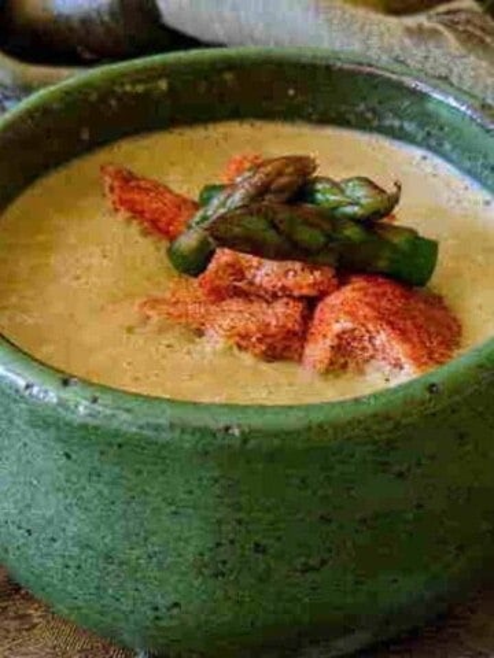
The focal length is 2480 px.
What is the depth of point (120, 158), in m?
0.597
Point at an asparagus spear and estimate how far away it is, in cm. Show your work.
Position in the image: (325, 240)
Edge pixels: (210, 221), (435, 259)
Span in pixels = √((435 - 210)² + (259 - 221)²) = 228 px
Physical span ≈ 4.9 cm
Depth = focal length · physical span / span in pixels = 2480 · 4.9 / 228 = 53.3 cm
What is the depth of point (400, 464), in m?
0.486
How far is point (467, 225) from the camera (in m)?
0.568
